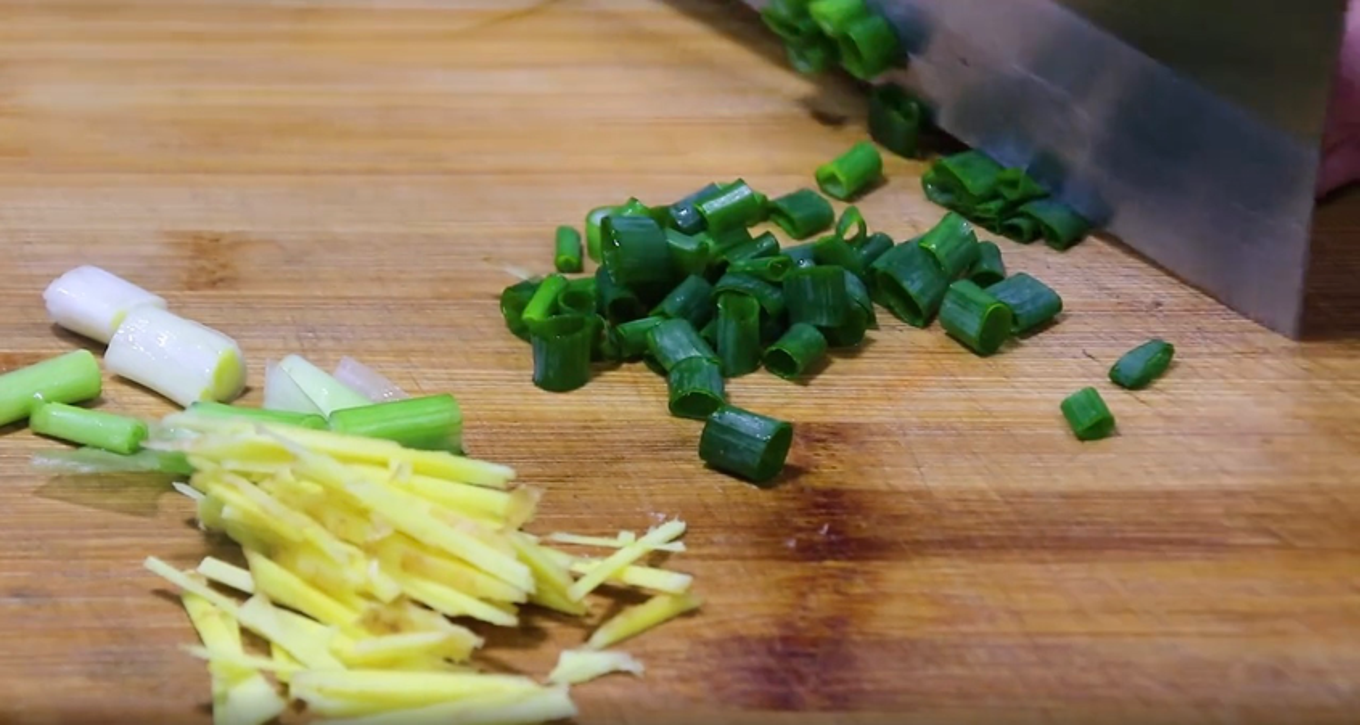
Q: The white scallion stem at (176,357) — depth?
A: Looks like 36.3 centimeters.
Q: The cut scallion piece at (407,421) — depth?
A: Looks like 34.0 centimeters.
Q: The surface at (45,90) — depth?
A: Looks like 45.2 centimeters.
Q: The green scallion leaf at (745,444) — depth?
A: Looks like 34.4 centimeters.
